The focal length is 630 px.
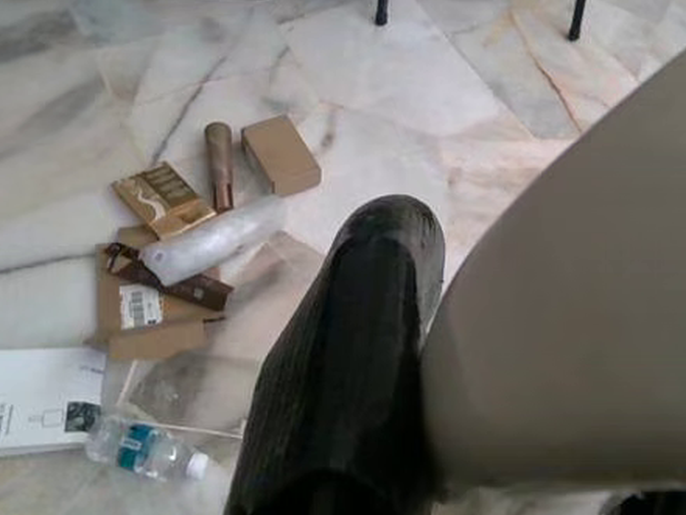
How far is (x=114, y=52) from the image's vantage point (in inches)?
42.22

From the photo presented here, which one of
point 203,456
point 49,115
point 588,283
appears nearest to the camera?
point 588,283

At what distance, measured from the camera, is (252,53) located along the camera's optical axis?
110.4 cm

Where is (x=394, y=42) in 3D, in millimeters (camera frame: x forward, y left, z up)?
(1155, -97, 401)

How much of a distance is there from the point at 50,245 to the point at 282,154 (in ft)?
1.10

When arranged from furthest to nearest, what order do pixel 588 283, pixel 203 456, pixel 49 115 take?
pixel 49 115
pixel 203 456
pixel 588 283

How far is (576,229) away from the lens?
2.69 inches

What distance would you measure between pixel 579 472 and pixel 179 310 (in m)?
0.80

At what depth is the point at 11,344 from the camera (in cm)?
81.0

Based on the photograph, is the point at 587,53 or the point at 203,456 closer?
the point at 203,456

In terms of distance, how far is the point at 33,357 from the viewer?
0.76m

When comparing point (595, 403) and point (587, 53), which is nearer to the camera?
point (595, 403)

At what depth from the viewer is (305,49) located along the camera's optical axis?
1125 millimetres

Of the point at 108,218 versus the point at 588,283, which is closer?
the point at 588,283

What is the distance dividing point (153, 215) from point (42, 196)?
169 millimetres

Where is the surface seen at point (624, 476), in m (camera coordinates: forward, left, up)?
(0.069, -0.031, -0.024)

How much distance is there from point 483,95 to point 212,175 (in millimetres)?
500

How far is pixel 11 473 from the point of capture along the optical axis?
733mm

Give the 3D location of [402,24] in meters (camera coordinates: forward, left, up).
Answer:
(1.184, -0.114, 0.448)

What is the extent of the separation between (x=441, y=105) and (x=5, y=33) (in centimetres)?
73.9

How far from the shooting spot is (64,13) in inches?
43.67

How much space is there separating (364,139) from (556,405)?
980 millimetres

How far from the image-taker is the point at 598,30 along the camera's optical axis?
1.23 meters
